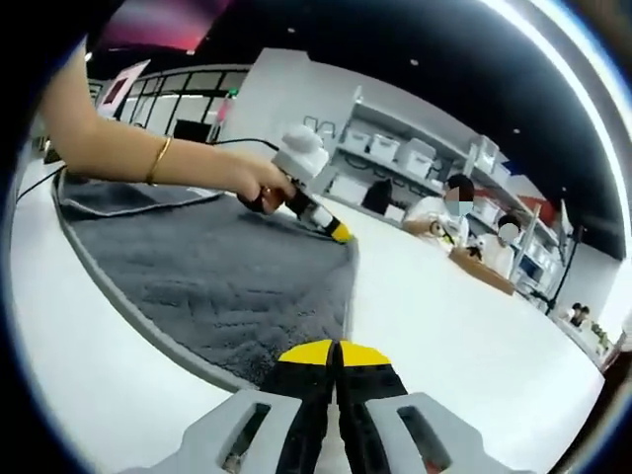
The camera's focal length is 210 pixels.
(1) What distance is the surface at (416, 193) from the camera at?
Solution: Depth: 269.0 cm.
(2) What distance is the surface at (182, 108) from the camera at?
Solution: Depth: 279.1 cm.
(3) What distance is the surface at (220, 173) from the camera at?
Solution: Depth: 21.0 cm.
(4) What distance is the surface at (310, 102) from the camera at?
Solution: Depth: 244.2 cm.
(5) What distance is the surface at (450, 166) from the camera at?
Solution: Depth: 248.6 cm.
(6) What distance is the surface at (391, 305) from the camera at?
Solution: Depth: 22.7 cm.
